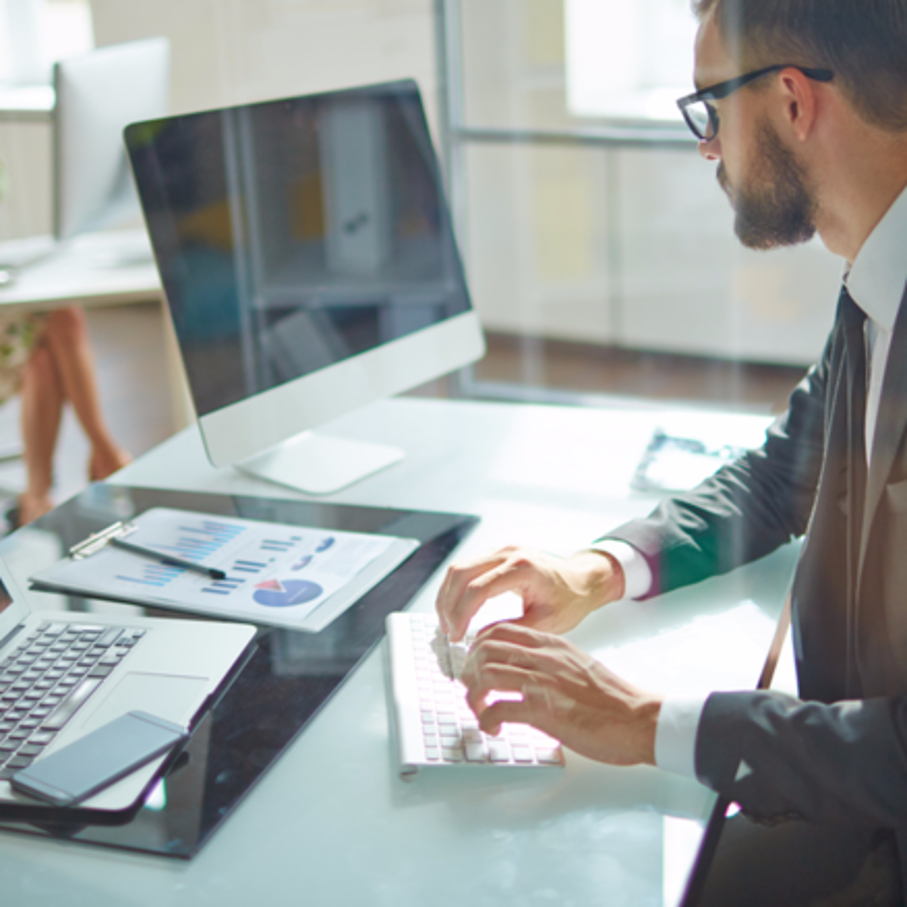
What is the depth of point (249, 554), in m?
1.24
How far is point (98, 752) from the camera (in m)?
0.90
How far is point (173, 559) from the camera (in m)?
1.25
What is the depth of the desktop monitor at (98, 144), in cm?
247.7
